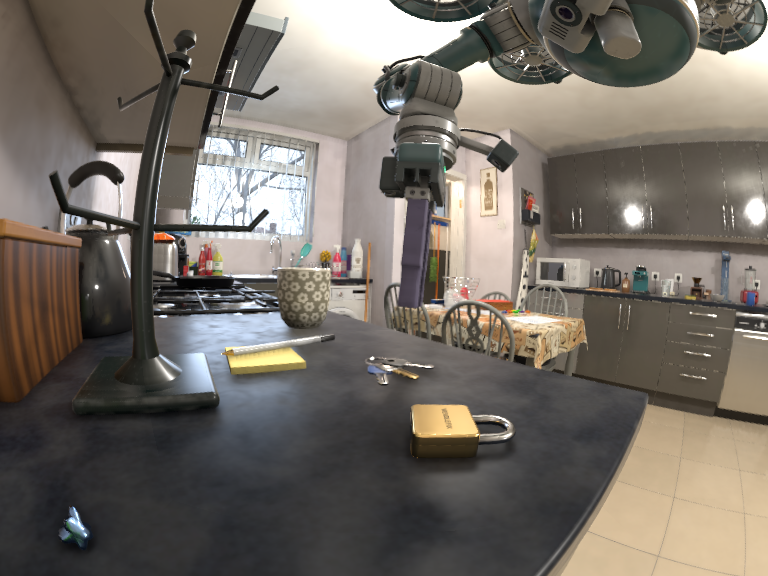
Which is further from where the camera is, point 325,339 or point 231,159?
point 231,159

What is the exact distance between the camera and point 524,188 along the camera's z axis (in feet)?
8.977

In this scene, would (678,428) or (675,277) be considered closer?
(678,428)

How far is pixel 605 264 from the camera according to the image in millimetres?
2660

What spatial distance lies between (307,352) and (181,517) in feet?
0.859

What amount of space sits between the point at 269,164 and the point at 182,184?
1404mm

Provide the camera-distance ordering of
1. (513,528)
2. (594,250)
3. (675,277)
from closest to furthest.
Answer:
(513,528)
(675,277)
(594,250)

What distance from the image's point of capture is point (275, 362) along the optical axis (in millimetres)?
275

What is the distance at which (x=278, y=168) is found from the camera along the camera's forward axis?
2780 mm

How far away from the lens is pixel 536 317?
1.774 meters

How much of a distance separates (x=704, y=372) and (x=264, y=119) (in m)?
4.393

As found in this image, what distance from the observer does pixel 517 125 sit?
97.60 inches

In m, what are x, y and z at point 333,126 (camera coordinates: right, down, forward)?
(-0.503, -1.608, 2.811)

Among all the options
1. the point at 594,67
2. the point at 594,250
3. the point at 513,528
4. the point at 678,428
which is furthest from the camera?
the point at 594,250

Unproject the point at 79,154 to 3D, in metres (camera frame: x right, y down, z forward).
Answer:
(-0.700, -0.307, 0.428)

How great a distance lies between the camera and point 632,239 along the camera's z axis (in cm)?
240.2

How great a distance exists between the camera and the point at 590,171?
2451mm

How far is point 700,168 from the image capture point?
1538mm

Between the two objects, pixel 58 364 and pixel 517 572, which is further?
pixel 58 364

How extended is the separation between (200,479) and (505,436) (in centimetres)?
15.6

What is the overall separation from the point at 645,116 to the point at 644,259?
1357 millimetres

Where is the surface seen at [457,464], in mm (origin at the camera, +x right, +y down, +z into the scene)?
(38, 90, 140)

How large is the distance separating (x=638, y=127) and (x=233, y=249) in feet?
12.731
